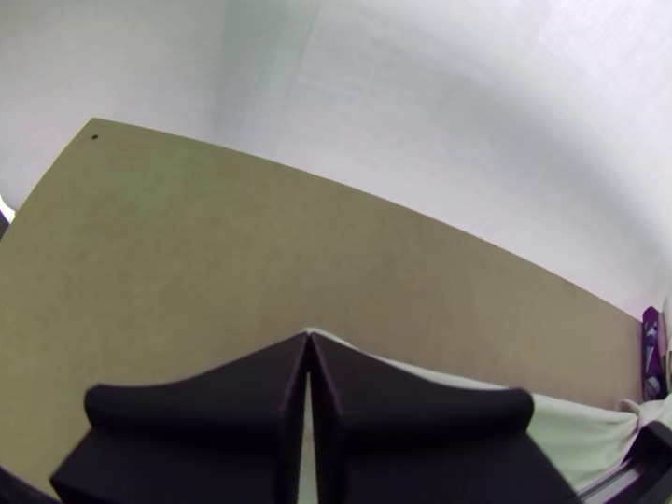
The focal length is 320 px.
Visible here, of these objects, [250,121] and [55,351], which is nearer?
[55,351]

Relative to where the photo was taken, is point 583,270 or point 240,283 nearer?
point 240,283

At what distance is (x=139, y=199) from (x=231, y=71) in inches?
5.55

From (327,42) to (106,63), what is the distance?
0.730 ft

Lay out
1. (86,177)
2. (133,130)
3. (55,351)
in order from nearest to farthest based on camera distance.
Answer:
1. (55,351)
2. (86,177)
3. (133,130)

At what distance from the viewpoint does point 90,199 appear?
193 millimetres

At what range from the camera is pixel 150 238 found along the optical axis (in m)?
0.198

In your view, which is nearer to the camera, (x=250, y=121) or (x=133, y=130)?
(x=133, y=130)

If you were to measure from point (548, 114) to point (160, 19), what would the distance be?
37.0 centimetres

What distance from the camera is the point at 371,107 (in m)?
0.275

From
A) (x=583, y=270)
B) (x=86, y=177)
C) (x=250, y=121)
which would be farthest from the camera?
(x=583, y=270)

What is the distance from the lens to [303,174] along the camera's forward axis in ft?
0.906

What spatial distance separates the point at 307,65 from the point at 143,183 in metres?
0.168

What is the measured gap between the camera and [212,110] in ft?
0.925

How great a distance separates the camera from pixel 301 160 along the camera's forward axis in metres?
0.331

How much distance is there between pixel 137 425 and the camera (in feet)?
0.115

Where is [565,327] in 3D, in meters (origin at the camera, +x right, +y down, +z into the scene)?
(0.278, 0.087, 0.308)

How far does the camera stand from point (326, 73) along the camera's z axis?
24.8 cm

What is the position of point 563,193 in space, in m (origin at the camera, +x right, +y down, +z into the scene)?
(0.284, -0.073, 0.322)

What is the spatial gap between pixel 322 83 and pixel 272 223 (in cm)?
13.5

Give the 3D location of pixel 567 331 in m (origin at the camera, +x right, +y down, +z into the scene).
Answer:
(0.283, 0.093, 0.306)

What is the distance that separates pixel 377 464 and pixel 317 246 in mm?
208

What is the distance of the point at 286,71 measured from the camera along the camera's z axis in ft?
0.813
